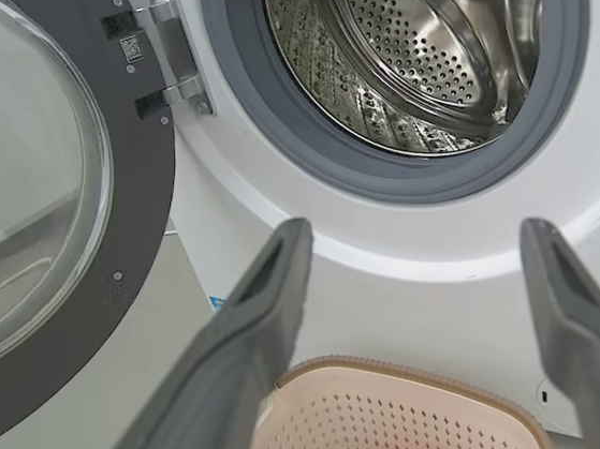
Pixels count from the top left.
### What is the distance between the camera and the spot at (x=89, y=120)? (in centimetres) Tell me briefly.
The spot at (x=89, y=120) lies at roughly 49 centimetres from the camera.

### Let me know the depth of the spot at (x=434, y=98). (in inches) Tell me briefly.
The z-distance from the camera to the spot at (x=434, y=98) is 32 inches.

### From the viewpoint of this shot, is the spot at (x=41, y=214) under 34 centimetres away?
No.

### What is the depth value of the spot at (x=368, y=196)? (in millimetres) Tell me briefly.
From the lens, the spot at (x=368, y=196) is about 525 millimetres away.

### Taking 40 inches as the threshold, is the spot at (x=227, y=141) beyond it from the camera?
No.

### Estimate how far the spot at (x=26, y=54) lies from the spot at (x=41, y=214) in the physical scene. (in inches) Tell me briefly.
The 3D distance between the spot at (x=41, y=214) and the spot at (x=26, y=54) comes to 5 inches.

